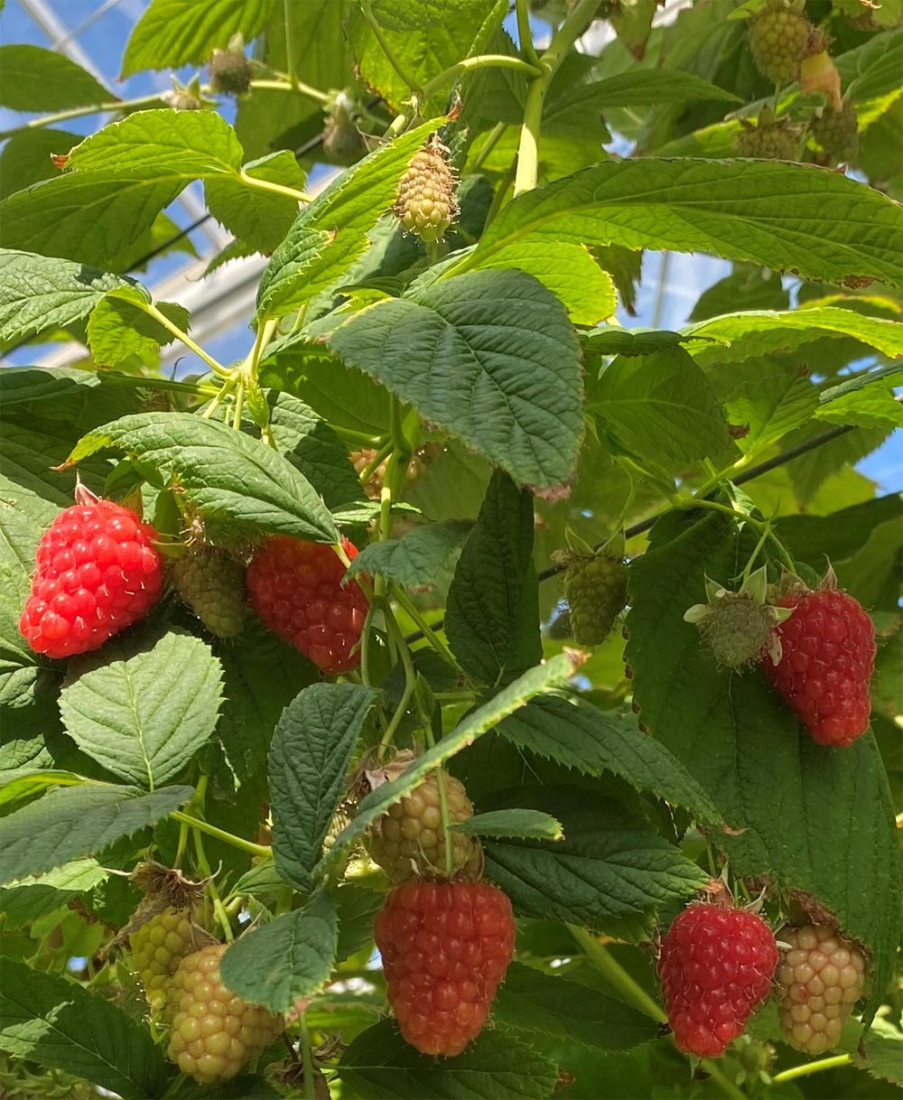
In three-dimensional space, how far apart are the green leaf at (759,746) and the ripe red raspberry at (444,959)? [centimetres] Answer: 9.0
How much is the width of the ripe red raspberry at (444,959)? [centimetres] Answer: 2.1
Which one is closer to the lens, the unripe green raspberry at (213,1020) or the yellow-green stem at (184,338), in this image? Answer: unripe green raspberry
